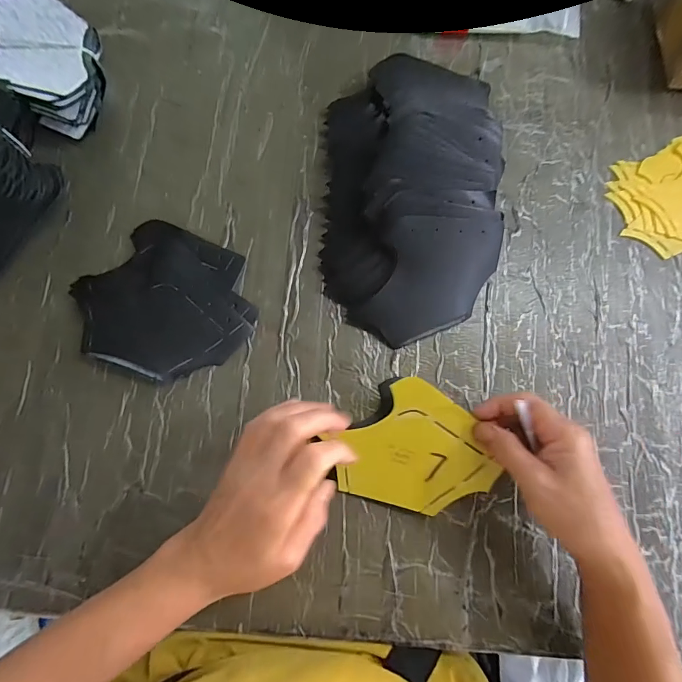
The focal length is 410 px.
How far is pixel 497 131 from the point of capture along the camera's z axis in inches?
14.90

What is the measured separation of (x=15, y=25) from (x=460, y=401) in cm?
52.9

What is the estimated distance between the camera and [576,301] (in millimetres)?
380

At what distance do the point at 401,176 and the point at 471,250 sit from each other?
0.286ft

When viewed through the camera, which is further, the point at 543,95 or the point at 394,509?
the point at 543,95

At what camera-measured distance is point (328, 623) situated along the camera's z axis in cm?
32.0

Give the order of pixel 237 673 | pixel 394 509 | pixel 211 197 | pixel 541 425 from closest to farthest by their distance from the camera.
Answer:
pixel 237 673 → pixel 541 425 → pixel 394 509 → pixel 211 197

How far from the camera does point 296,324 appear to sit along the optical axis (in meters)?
0.37

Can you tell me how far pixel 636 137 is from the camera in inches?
16.13

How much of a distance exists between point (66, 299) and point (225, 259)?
0.473 feet

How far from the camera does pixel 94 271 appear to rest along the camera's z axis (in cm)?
37.3

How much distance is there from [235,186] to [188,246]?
0.250 feet

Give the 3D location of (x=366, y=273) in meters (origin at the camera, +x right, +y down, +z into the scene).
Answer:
(0.022, -0.059, 0.362)

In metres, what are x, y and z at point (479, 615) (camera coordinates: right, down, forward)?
(0.109, 0.216, 0.324)

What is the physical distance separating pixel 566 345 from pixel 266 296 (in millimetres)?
276

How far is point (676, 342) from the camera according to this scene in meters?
0.37

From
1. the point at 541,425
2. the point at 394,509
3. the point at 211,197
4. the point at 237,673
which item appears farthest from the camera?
the point at 211,197

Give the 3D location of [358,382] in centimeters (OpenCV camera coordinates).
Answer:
(1.5, 3.7, 36.3)

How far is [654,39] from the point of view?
0.42m

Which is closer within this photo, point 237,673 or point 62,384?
point 237,673

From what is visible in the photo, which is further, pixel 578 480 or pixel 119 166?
pixel 119 166

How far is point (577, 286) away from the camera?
0.38 meters

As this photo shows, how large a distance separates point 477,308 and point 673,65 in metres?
0.32
